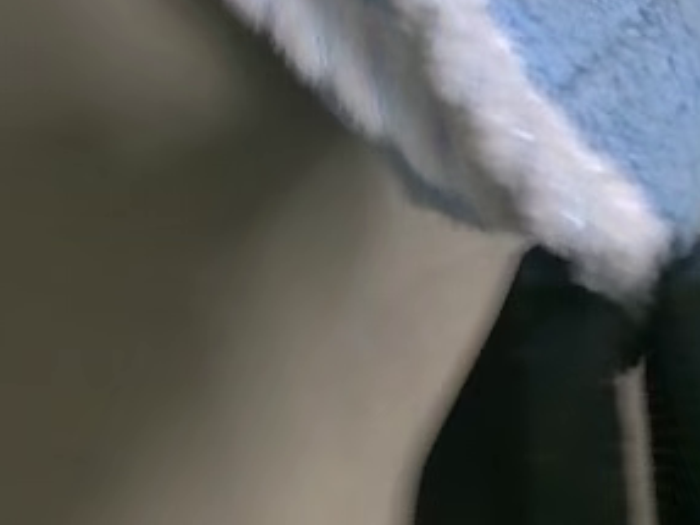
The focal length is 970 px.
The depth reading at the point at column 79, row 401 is 11.6 centimeters.
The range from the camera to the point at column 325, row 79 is 10.4 centimeters.
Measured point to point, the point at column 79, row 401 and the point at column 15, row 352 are 1.0 centimeters apart.
